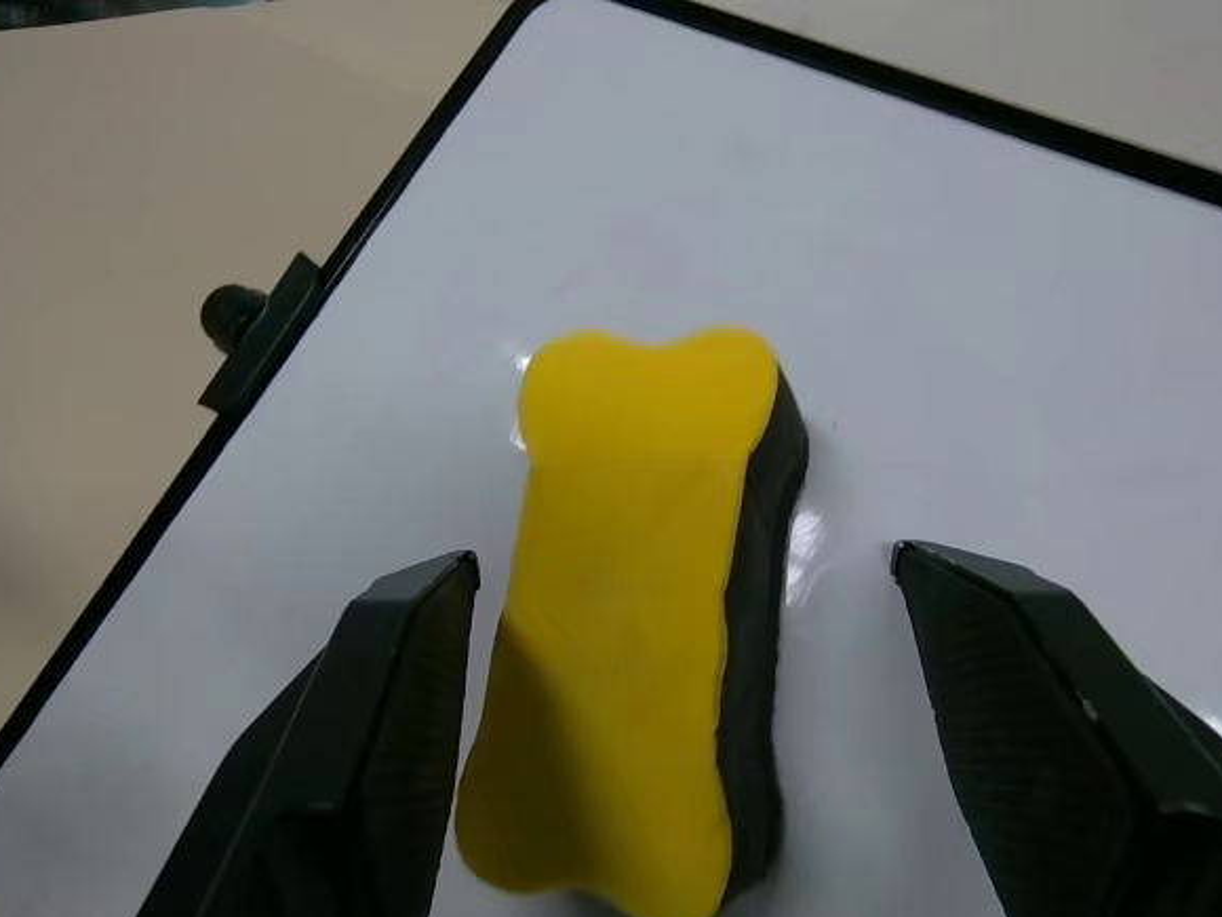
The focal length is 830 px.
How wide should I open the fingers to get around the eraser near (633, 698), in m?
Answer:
0.037 m
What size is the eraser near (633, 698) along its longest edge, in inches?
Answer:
2.7 in
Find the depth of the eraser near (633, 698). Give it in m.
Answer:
0.096 m
